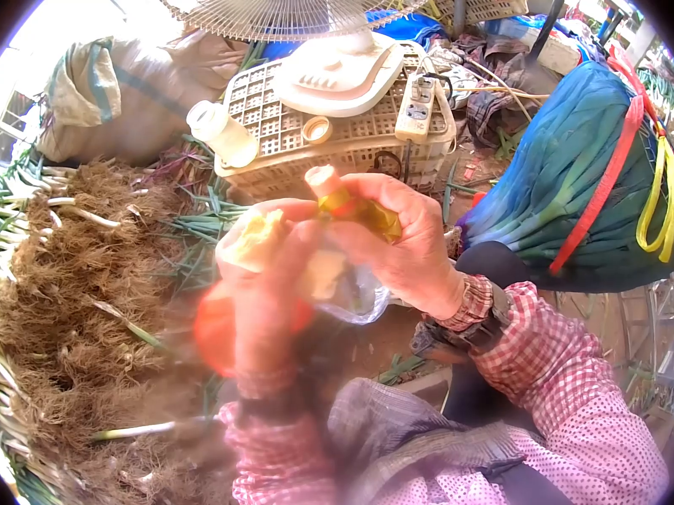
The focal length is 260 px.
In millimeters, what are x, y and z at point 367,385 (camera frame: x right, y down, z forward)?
(58, 253, 445)

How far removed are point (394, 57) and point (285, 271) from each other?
1.774 ft

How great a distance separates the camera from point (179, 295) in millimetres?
775

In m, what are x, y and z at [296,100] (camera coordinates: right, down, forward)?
(-0.084, -0.318, 0.469)

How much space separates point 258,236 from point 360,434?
0.313m

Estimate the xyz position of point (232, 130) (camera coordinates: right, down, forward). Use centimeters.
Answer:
(-21.0, -24.9, 45.0)

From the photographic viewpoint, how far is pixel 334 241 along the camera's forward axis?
0.172 meters

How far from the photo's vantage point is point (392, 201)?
177 millimetres

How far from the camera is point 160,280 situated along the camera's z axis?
2.389ft

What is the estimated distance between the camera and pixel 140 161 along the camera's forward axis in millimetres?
780

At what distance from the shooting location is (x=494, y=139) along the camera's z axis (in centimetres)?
68.5

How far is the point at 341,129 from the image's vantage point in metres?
0.479

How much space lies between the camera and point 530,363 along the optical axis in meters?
0.183

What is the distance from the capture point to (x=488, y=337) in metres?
0.192
